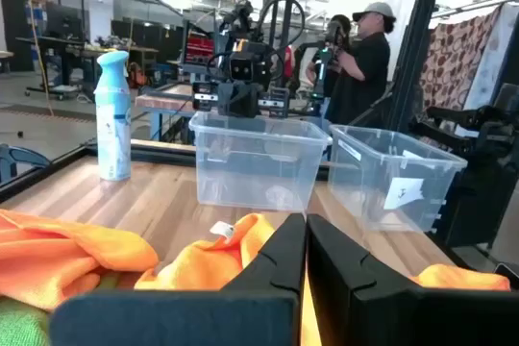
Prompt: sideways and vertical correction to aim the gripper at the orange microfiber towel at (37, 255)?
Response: The offset is 24.3 cm to the left and 11.7 cm down.

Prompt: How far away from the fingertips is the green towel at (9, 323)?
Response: The fingertips are 28.5 cm from the green towel at (9, 323).

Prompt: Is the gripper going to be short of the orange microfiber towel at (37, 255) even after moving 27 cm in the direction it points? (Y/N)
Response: N

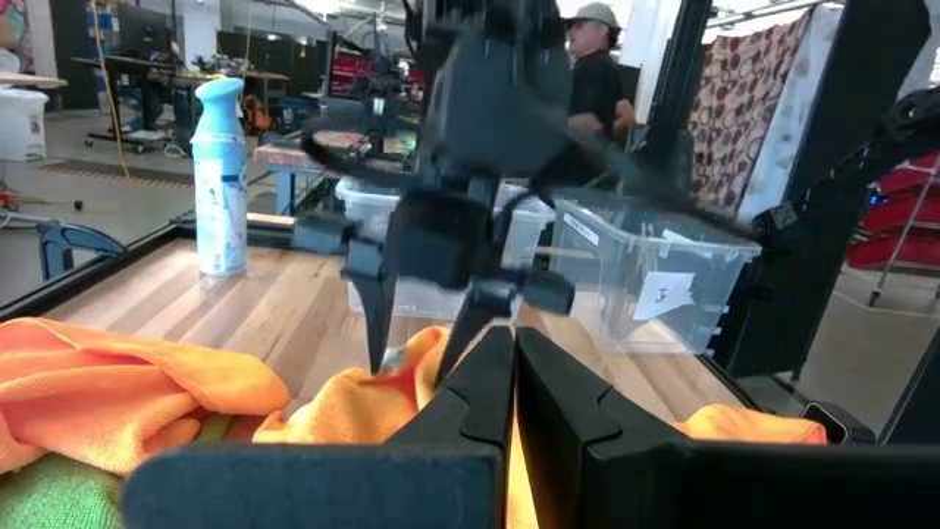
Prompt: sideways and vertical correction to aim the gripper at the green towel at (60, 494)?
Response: The offset is 22.8 cm to the left and 14.1 cm down.

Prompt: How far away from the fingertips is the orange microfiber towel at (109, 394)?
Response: The fingertips are 30.9 cm from the orange microfiber towel at (109, 394).

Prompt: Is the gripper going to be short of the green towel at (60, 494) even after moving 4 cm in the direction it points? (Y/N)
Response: Y

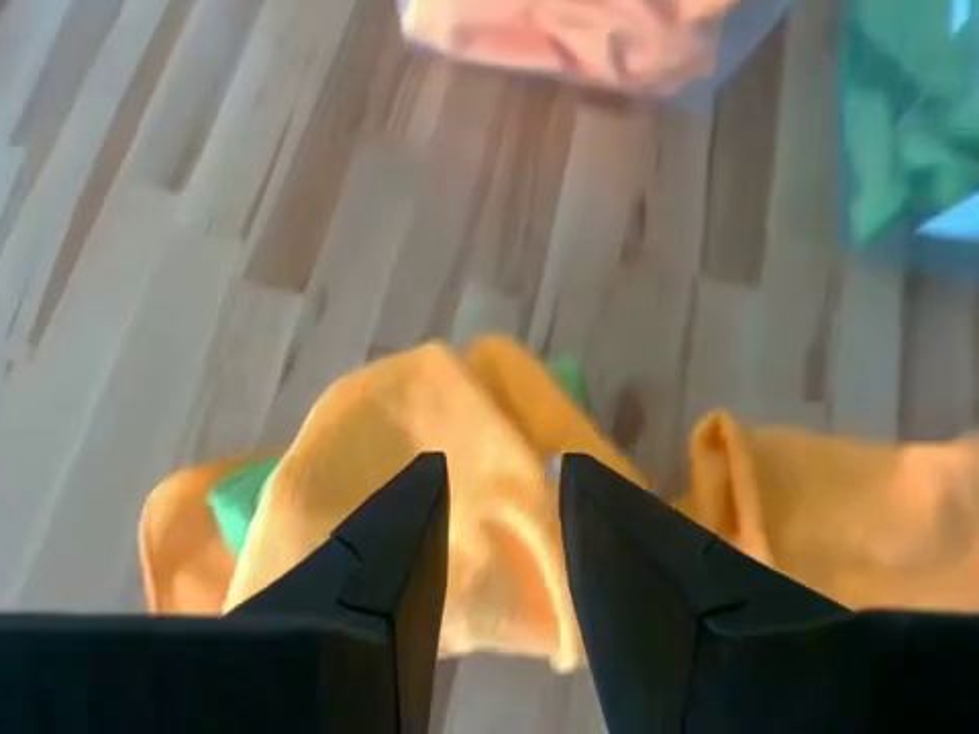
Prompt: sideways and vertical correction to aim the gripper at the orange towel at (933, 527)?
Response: The offset is 23.9 cm to the right and 13.6 cm down.

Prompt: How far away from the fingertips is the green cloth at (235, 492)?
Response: The fingertips are 24.9 cm from the green cloth at (235, 492).

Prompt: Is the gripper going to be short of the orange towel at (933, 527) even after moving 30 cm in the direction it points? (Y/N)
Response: N

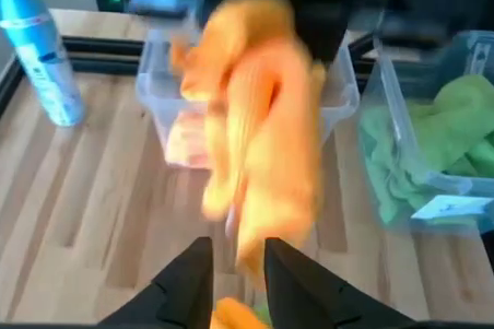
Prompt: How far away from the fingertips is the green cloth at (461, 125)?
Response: The fingertips are 43.0 cm from the green cloth at (461, 125).

